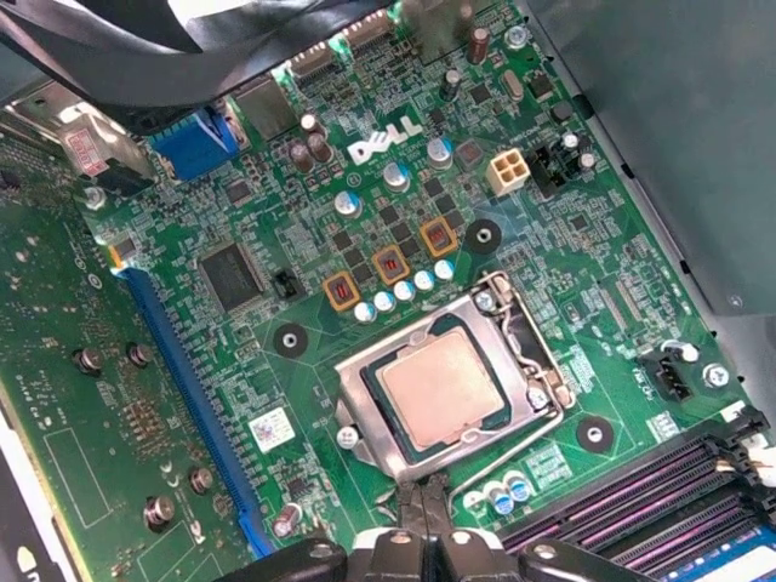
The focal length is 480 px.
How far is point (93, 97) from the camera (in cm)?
9.7
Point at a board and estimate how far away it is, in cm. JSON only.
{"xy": [604, 296], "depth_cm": 16.1}
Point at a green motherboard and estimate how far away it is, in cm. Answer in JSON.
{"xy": [262, 223], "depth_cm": 16.8}
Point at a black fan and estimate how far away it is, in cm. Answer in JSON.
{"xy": [147, 63], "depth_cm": 10.4}
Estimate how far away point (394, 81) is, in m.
0.169
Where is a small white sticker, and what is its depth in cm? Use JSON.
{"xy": [270, 429], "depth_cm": 16.4}
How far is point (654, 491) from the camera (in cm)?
15.0
